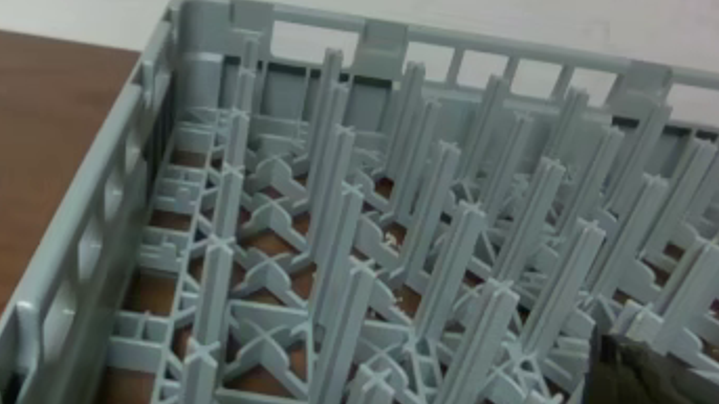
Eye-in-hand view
[request] The spot at (154, 189) is how far from the camera, in inches? Leave out the unit.
[reply] 15.2
[request] What depth does the camera see the spot at (443, 17) at, in inches? Leave out the unit.
[reply] 23.1
[request] Depth of the spot at (63, 243) from the viewer, in inches? Leave out the unit.
[reply] 8.4
[request] Estimate depth: the spot at (390, 130). I need it in inches. Leave out the unit.
[reply] 19.5
[request] Which sits further from the lens, the spot at (51, 86) or the spot at (141, 197)?
[reply] spot at (51, 86)
[request] Compute the depth of the spot at (466, 187) in camera coordinates. I need it in inches. Leave out the unit.
[reply] 18.9
